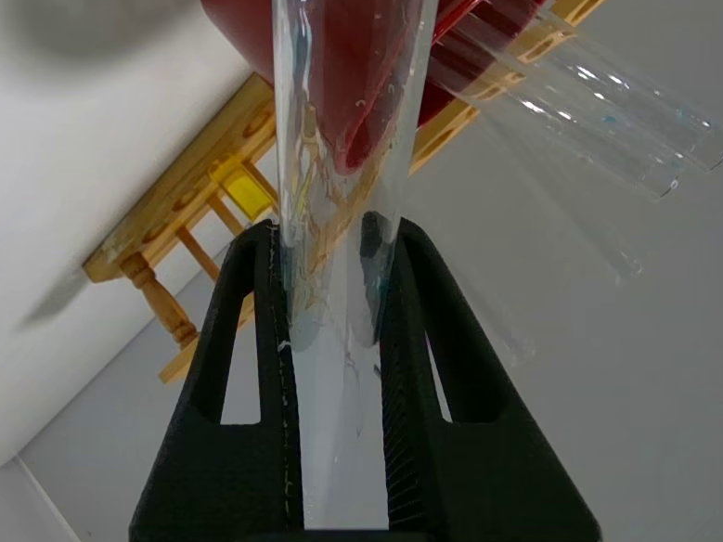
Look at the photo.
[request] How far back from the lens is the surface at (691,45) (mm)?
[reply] 451 mm from the camera.
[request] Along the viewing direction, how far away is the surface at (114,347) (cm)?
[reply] Looks like 55.4 cm.
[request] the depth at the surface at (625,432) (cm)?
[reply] Roughly 49.2 cm.
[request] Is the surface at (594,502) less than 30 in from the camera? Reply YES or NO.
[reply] YES
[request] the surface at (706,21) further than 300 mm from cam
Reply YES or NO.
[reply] YES
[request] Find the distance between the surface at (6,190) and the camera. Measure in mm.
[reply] It's 217 mm away.
